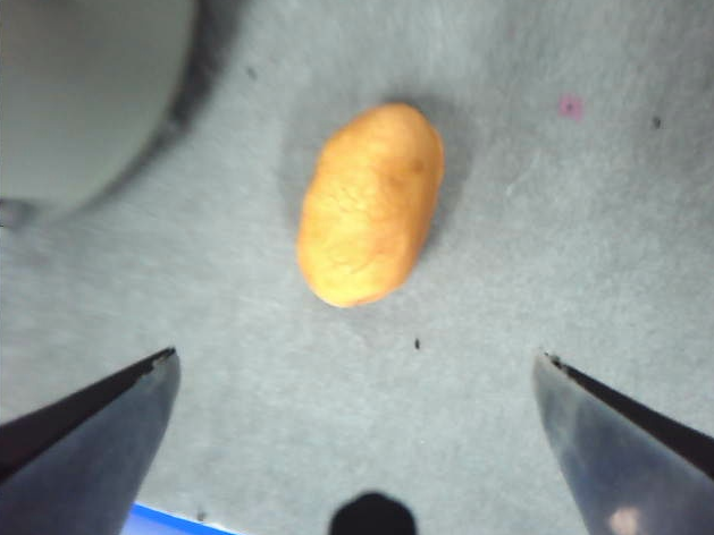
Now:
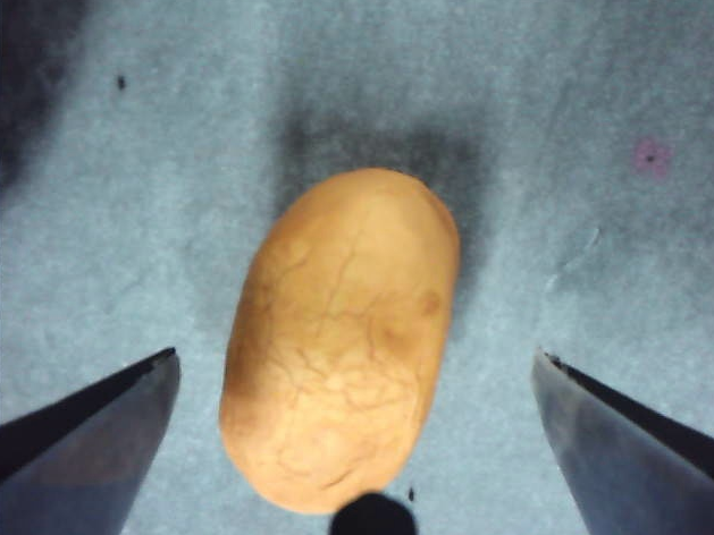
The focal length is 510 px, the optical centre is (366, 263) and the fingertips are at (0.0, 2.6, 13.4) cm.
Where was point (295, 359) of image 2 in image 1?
[341, 193]
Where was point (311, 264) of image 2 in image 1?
[351, 144]
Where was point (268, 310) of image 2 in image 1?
[327, 170]
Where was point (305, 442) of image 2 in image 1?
[344, 243]
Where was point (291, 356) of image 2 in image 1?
[338, 191]
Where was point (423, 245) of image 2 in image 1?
[414, 135]
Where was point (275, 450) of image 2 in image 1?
[327, 250]
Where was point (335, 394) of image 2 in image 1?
[361, 212]
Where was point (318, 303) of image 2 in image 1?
[354, 162]
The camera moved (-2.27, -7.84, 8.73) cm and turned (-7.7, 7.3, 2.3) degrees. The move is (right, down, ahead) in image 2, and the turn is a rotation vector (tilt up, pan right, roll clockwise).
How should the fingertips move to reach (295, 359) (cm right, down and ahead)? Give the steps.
In image 1: (341, 193)
Lens distortion: small
Corrected for the turn = (341, 193) rotated by (7.7, -7.3, -2.3) degrees = (269, 122)
Parallax in y = 122 - 359 = -237 px
Pixels from centre = 122 - 263 = -141 px
Depth = (focal length * move down - pixels from centre * move ahead) / parallax = (510 * (-7.84) - (-141) * 8.73) / (-237) = (-3998.4 - (-1230.93)) / (-237) = -2767.47 / (-237) = 11.7 cm
Right of the camera = (x - centre x) * depth / focal length = (295 - 366) * 11.7 / 510 = -1.6 cm
Down from the camera = (y - centre y) * depth / focal length = (359 - 263) * 11.7 / 510 = 2.2 cm
From the fingertips = (right, down, depth) - fingertips = (-1.6, 2.2, 11.7) - (0.0, 2.6, 13.4) = (-1.6, -0.4, -1.7) cm
Between the fingers? yes
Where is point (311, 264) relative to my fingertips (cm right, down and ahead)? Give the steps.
In image 1: (351, 144)
Lens distortion: small
Corrected for the turn = (351, 144) rotated by (7.7, -7.3, -2.3) degrees = (277, 69)
Parallax in y = 69 - 264 = -195 px
Pixels from centre = 69 - 263 = -194 px
Depth = (focal length * move down - pixels from centre * move ahead) / parallax = (510 * (-7.84) - (-194) * 8.73) / (-195) = (-3998.4 - (-1693.62)) / (-195) = -2304.78 / (-195) = 11.8 cm
Right of the camera = (x - centre x) * depth / focal length = (311 - 366) * 11.8 / 510 = -1.3 cm
Down from the camera = (y - centre y) * depth / focal length = (264 - 263) * 11.8 / 510 = 0.0 cm
From the fingertips = (right, down, depth) - fingertips = (-1.3, 0.0, 11.8) - (0.0, 2.6, 13.4) = (-1.3, -2.6, -1.6) cm
Between the fingers? no
